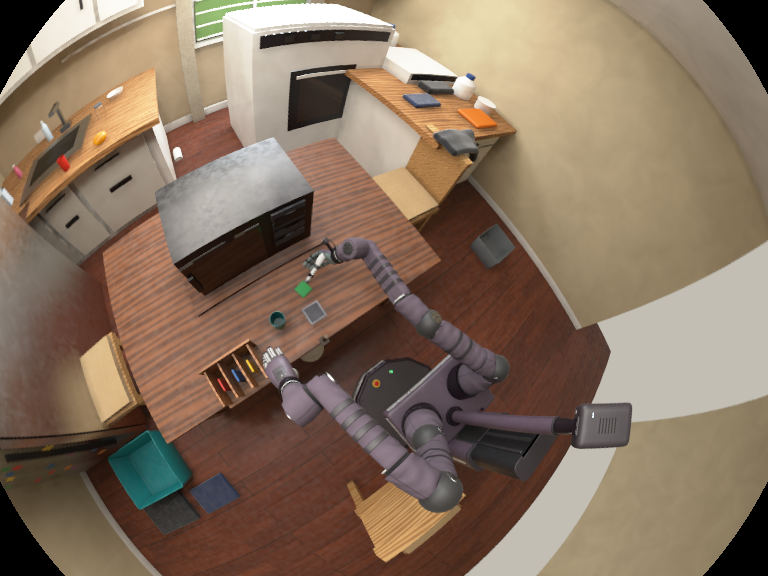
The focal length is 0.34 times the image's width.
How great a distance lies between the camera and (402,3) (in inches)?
69.52

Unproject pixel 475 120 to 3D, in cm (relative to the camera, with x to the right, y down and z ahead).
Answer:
(74.5, -136.4, 171.4)

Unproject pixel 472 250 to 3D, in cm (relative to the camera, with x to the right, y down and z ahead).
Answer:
(87.9, -37.2, 245.5)

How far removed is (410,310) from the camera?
0.847 metres

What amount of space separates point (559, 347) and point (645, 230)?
1.569 meters

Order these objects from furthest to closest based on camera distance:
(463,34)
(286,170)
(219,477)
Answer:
1. (463,34)
2. (219,477)
3. (286,170)

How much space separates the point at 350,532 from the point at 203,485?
1.094 m

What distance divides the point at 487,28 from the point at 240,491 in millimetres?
4413

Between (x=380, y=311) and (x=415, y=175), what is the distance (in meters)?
1.079

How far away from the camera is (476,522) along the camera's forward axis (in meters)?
1.496

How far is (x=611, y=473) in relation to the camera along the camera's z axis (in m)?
1.898

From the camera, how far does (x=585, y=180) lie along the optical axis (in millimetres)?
1744

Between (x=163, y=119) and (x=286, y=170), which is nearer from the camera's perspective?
(x=286, y=170)

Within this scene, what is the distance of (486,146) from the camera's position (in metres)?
2.191

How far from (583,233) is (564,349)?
1.308m

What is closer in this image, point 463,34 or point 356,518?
point 356,518

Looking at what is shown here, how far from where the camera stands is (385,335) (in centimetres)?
190.4

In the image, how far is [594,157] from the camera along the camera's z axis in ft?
5.094

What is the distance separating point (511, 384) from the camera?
205.8cm

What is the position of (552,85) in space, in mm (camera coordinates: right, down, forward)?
(1500, -1803, 1451)

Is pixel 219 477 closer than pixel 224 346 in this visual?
No

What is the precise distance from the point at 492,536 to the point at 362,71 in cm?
431.2

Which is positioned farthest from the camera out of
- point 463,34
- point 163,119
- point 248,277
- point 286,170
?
point 163,119
